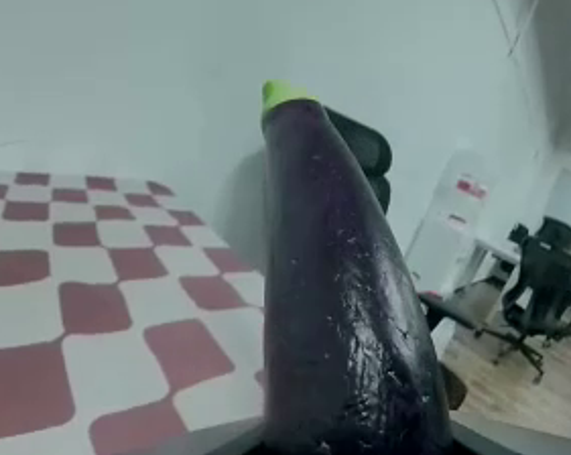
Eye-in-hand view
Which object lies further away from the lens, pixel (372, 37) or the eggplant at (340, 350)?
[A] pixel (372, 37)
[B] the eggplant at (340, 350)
[A] pixel (372, 37)
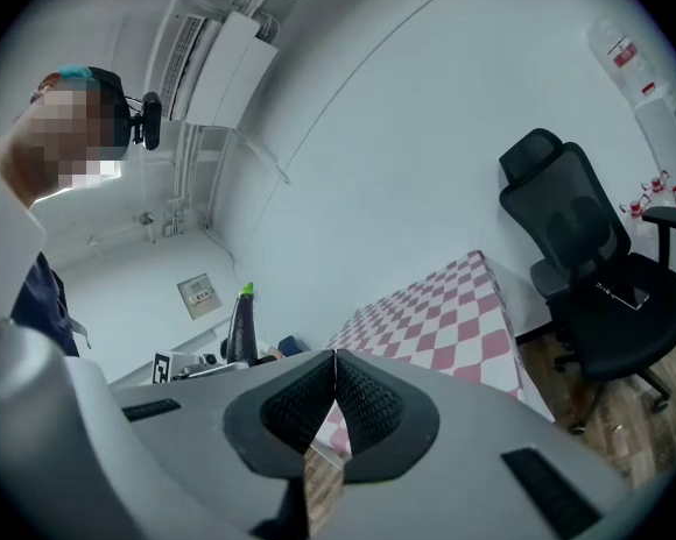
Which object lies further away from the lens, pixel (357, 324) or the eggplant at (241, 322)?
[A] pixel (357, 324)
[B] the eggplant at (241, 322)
[A] pixel (357, 324)
